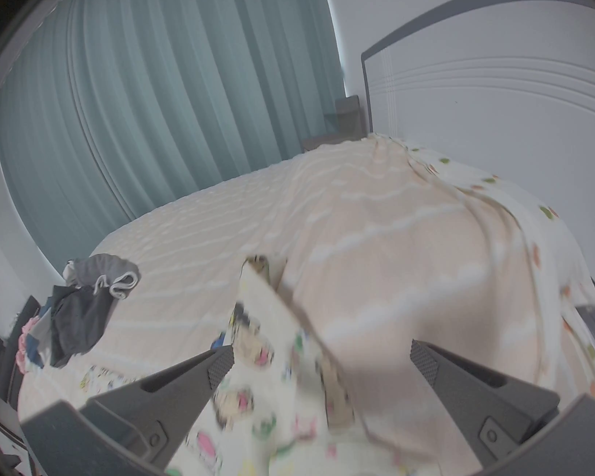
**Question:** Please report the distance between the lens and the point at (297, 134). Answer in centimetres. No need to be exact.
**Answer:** The depth is 122 centimetres.

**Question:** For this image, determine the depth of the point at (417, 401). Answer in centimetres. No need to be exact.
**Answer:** About 8 centimetres.

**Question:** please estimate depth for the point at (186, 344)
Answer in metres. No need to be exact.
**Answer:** The point at (186, 344) sits about 0.23 metres away.

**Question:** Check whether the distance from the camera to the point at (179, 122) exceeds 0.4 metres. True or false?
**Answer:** True

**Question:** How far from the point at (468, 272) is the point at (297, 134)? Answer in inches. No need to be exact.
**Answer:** It's about 53 inches.

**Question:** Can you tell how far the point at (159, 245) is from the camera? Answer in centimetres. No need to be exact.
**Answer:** The point at (159, 245) sits about 57 centimetres away.

